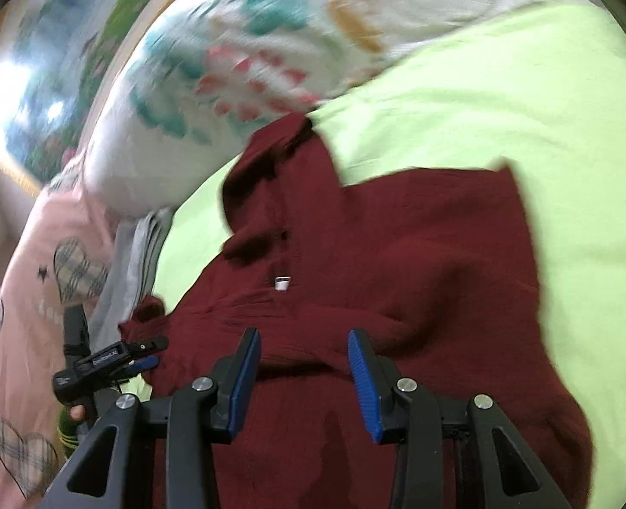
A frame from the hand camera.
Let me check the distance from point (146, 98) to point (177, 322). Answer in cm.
46 centimeters

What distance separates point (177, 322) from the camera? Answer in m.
0.38 meters

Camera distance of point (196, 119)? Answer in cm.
46 centimeters

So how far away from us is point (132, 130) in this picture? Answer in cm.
47 centimeters

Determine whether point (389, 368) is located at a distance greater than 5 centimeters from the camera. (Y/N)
Y

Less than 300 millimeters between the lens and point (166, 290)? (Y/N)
N

